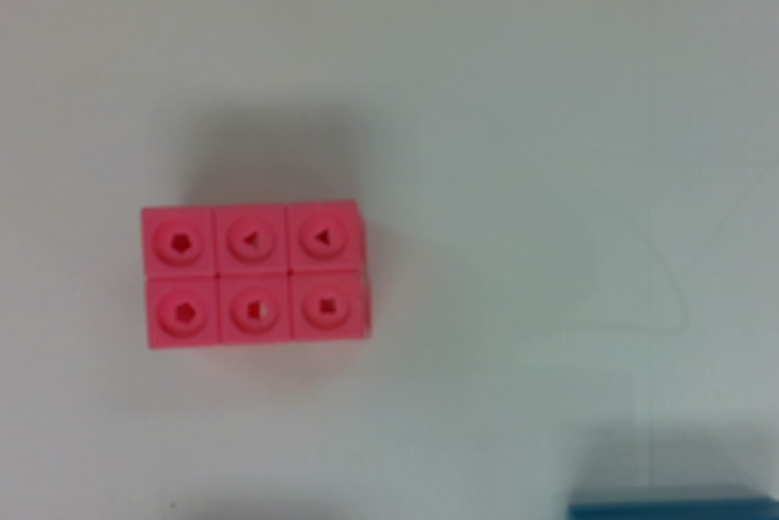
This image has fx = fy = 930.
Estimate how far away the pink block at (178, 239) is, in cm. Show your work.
Actual span ≈ 1.9 cm
Edge pixels: (178, 209), (178, 276)
Apparent span = 276 - 209 = 67 px
Distance = focal length * actual span / apparent span = 930 * 1.9 / 67 = 26.4 cm
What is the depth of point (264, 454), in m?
0.300
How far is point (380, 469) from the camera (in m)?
0.303
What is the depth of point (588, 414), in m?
0.306
